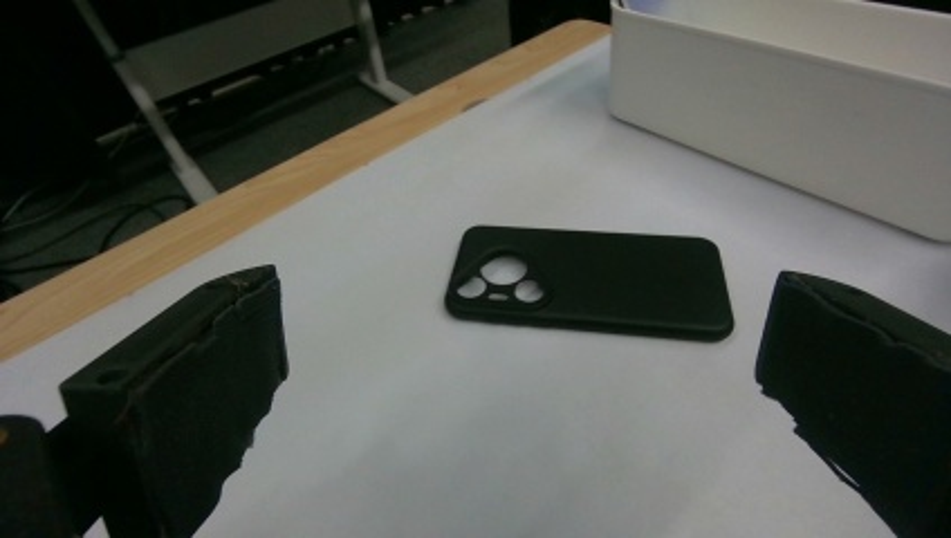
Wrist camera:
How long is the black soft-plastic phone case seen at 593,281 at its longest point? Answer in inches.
6.3 in.
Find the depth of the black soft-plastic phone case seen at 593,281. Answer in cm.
29.3 cm or so.
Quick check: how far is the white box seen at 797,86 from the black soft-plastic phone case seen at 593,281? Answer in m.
Looks like 0.178 m.
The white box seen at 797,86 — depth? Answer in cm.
Its depth is about 30.1 cm.
